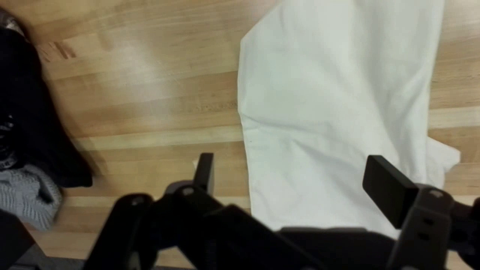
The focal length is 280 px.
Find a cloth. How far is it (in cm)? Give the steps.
Pixel: (319, 112)
Edges: (240, 119), (428, 119)
Apparent size = 428 − 240 = 188 px
True size ≈ 23.5 cm
Depth = focal length × true size ÷ apparent size = 280 × 23.5 ÷ 188 = 35.0 cm
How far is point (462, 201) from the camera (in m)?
0.38
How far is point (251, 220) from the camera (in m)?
0.09
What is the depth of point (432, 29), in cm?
29.1
